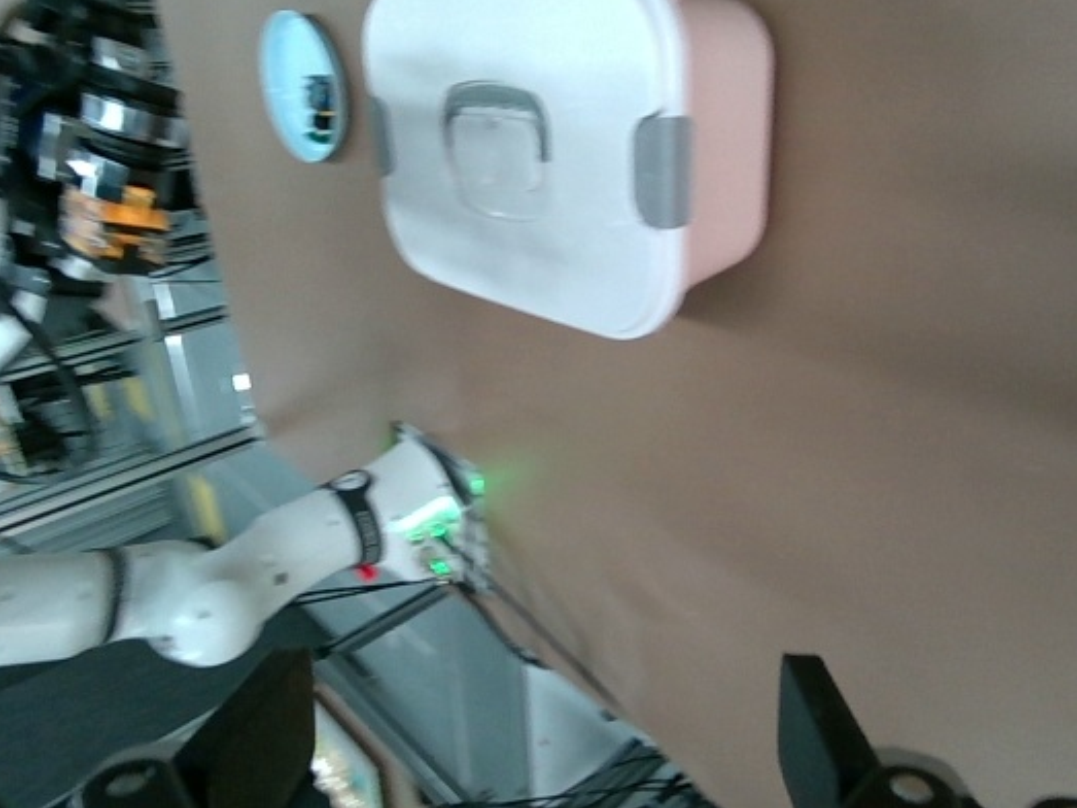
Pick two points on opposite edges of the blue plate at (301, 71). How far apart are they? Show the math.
True size ≈ 18.6 cm
Opposite edges: (293, 11), (314, 162)
Apparent size = √((314 − 293)² + (162 − 11)²) = 152 px
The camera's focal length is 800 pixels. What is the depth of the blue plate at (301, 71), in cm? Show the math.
Distance from the camera = focal length × true size ÷ apparent size = 800 × 18.6 ÷ 152 = 97.9 cm
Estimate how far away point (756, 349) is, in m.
0.662
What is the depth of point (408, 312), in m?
1.049
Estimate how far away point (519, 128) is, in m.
0.552
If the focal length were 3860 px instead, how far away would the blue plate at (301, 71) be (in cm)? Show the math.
Distance from the camera = focal length × true size ÷ apparent size = 3860 × 18.6 ÷ 152 = 472.3 cm
